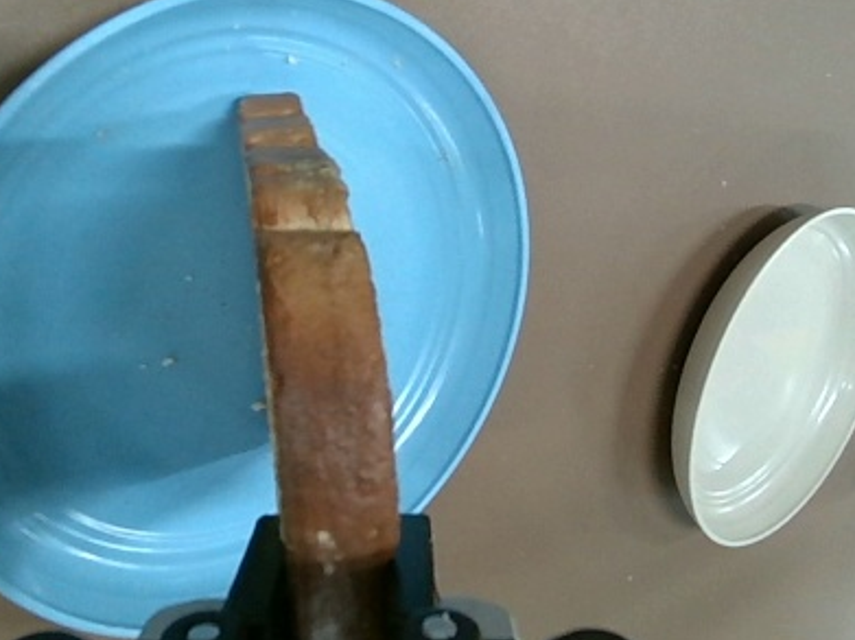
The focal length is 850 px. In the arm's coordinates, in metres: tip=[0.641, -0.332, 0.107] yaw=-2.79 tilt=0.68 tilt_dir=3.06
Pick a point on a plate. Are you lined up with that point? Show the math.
Plate: pixel (82, 320)
Spot straight below the gripper: (142, 362)
Error right in the picture ~ -0.015 m
Error up in the picture ~ 0.017 m
Picture right, in the arm's axes = (cos(yaw), sin(yaw)) = (cos(-2.79), sin(-2.79)) = (-0.939, -0.344)
Picture up, in the arm's axes = (-sin(yaw), cos(yaw)) = (0.344, -0.939)
Move = error right * picture right + error up * picture up = -0.015 * (-0.939, -0.344) + 0.017 * (0.344, -0.939) = (0.020, -0.011) m
Goal = tip + move = (0.641, -0.332) + (0.020, -0.011) = (0.661, -0.343) m
Length of the move = sqrt(0.020**2 + (-0.011)**2) = 0.023 m
Lined up (within 0.02 m)? 0.023 >= 0.02, so no
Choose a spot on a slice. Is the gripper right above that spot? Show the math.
Slice: pixel (322, 344)
Spot straight below the gripper: (142, 362)
Error right in the picture ~ -0.009 m, ignoring height (the point only appears right of the landing spot because of the viewpoint)
Error up in the picture ~ 0.056 m
Picture right, in the arm's axes = (cos(yaw), sin(yaw)) = (cos(-2.79), sin(-2.79)) = (-0.939, -0.344)
Picture up, in the arm's axes = (-sin(yaw), cos(yaw)) = (0.344, -0.939)
Move = error right * picture right + error up * picture up = -0.009 * (-0.939, -0.344) + 0.056 * (0.344, -0.939) = (0.028, -0.049) m
Goal = tip + move = (0.641, -0.332) + (0.028, -0.049) = (0.669, -0.381) m
Length of the move = sqrt(0.028**2 + (-0.049)**2) = 0.056 m
Lined up (within 0.02 m)? 0.056 >= 0.02, so no
